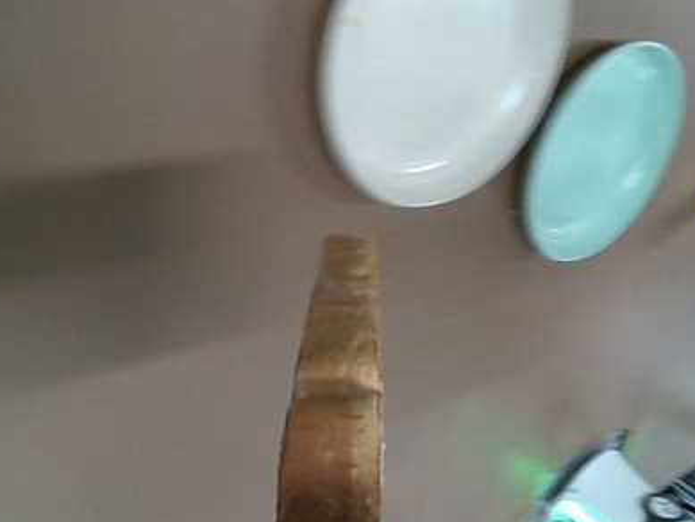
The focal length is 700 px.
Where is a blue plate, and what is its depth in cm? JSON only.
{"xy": [608, 136], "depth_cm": 63.1}
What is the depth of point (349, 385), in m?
0.141
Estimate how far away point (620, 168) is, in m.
0.668
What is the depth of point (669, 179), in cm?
77.0
